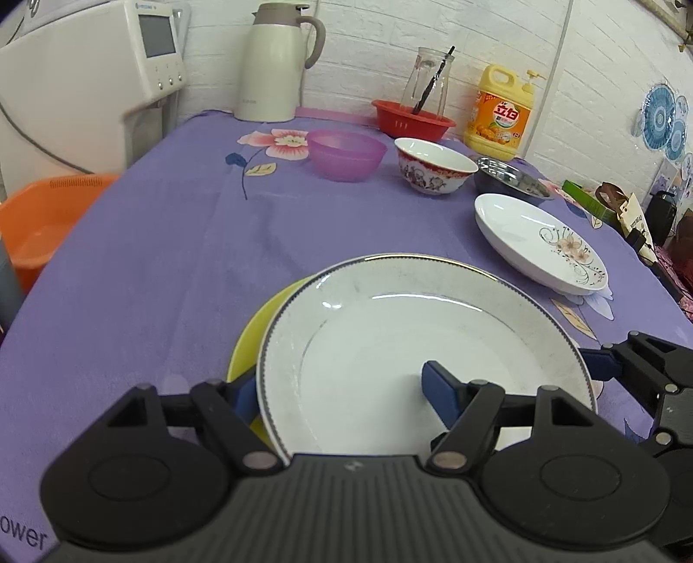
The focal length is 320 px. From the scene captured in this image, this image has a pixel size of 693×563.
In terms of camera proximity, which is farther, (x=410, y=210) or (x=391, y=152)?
(x=391, y=152)

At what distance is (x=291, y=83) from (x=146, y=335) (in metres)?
0.562

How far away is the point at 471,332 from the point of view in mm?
183

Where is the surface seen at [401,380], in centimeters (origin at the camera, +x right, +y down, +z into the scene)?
(2.2, 4.6, 15.6)

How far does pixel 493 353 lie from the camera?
0.580ft

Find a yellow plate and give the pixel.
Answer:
[260,329]

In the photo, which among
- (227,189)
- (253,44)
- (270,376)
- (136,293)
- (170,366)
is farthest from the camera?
(253,44)

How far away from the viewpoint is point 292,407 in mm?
127

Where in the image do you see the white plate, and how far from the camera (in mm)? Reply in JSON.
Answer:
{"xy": [424, 346], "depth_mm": 172}

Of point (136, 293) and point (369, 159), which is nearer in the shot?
point (136, 293)

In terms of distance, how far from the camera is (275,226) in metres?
0.267

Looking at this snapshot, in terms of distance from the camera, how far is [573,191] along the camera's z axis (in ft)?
2.849

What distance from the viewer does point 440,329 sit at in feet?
0.597

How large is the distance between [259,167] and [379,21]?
1.706ft

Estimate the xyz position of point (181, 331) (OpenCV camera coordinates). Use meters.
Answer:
(-0.103, 0.025, 0.168)

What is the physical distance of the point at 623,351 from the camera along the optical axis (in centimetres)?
13.3

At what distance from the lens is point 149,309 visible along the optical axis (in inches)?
6.80

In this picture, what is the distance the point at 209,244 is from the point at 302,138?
33.0 centimetres

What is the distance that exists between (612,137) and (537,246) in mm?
954
